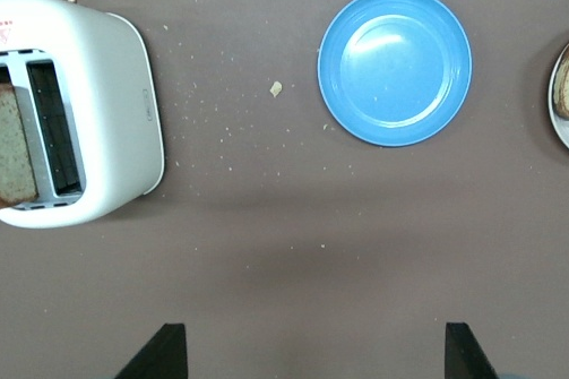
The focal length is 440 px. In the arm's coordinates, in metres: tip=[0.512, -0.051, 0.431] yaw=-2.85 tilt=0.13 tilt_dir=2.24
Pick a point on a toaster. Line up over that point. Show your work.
Toaster: pixel (74, 60)
Where the gripper would land: (322, 146)
Gap right in the picture ≈ -0.226 m
Gap up in the picture ≈ 0.114 m
Picture right, in the arm's axes = (cos(yaw), sin(yaw)) = (cos(-2.85), sin(-2.85)) = (-0.958, -0.287)
Picture up, in the arm's axes = (-sin(yaw), cos(yaw)) = (0.287, -0.958)
Move = gap right * picture right + gap up * picture up = -0.226 * (-0.958, -0.287) + 0.114 * (0.287, -0.958) = (0.249, -0.044) m
Goal = tip + move = (0.512, -0.051) + (0.249, -0.044) = (0.761, -0.095) m
Distance to move = sqrt(0.249^2 + (-0.044)^2) = 0.253 m
Lined up to begin with (within 0.02 m)? 0.253 >= 0.02, so no
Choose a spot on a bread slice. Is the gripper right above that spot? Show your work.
Bread slice: pixel (8, 184)
Where the gripper would land: (322, 146)
Gap right in the picture ≈ -0.277 m
Gap up in the picture ≈ 0.007 m, after correcting for the viewing angle (in raw pixels, the point is below the landing spot)
Picture right, in the arm's axes = (cos(yaw), sin(yaw)) = (cos(-2.85), sin(-2.85)) = (-0.958, -0.287)
Picture up, in the arm's axes = (-sin(yaw), cos(yaw)) = (0.287, -0.958)
Move = gap right * picture right + gap up * picture up = -0.277 * (-0.958, -0.287) + 0.007 * (0.287, -0.958) = (0.267, 0.073) m
Goal = tip + move = (0.512, -0.051) + (0.267, 0.073) = (0.779, 0.022) m
Distance to move = sqrt(0.267^2 + 0.073^2) = 0.277 m
Lined up (within 0.02 m)? 0.277 >= 0.02, so no
